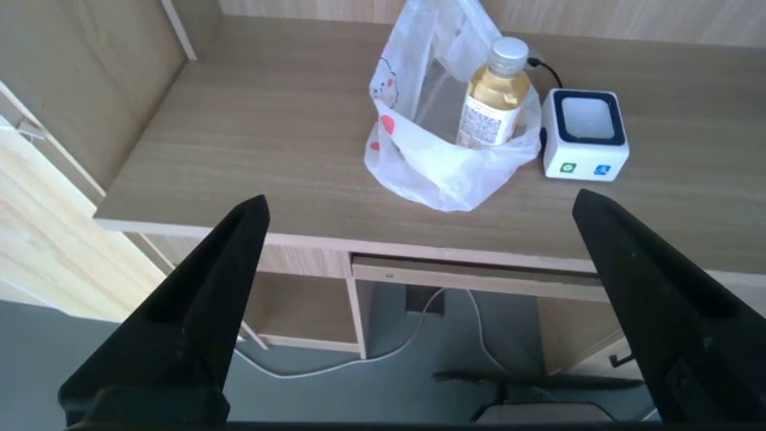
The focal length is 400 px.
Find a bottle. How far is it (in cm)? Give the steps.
Position in the image: (498, 85)
Edges: (469, 85), (521, 104)
Size in the image = √((521 - 469)² + (104 - 85)²) = 55 px
True size ≈ 5.9 cm
Depth = focal length × true size / size in the image = 400 × 5.9 / 55 = 42.9 cm
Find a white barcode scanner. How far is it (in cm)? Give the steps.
Position in the image: (583, 138)
Edges: (583, 179), (587, 91)
Size in the image = √((587 - 583)² + (179 - 91)²) = 88 px
True size ≈ 11.9 cm
Depth = focal length × true size / size in the image = 400 × 11.9 / 88 = 54.1 cm
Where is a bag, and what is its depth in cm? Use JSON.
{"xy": [445, 175], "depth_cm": 45.3}
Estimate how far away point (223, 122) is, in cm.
58.0
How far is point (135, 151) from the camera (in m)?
0.545
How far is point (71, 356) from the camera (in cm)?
110.8
